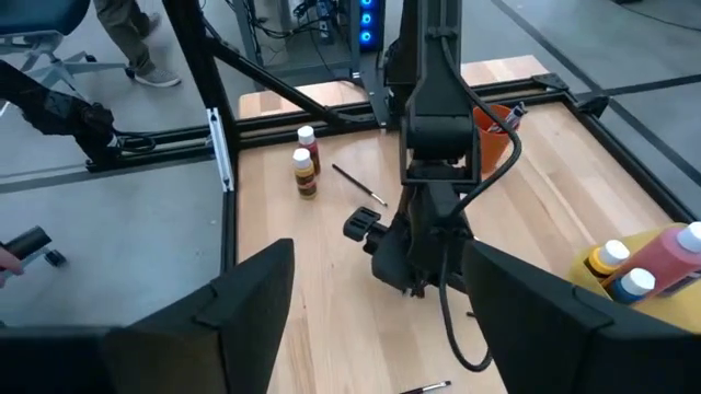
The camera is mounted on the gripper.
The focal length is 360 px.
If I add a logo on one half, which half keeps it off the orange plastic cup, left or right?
left
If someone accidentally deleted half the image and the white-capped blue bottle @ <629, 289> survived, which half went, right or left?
left
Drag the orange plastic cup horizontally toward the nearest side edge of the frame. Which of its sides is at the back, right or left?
left
